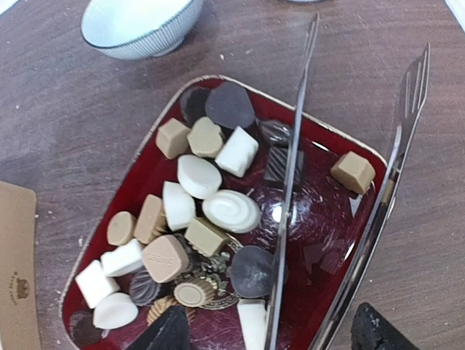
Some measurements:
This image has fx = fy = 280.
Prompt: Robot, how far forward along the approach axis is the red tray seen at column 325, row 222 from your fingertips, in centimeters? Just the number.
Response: 9

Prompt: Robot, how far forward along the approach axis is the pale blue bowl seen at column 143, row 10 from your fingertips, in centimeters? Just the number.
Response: 20

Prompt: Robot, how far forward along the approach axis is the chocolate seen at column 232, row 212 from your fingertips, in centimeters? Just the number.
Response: 8

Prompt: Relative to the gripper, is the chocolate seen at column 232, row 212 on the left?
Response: Yes

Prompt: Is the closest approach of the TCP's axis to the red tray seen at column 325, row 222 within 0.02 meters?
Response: No

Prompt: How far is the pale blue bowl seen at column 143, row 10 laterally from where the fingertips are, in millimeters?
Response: 118 to the left

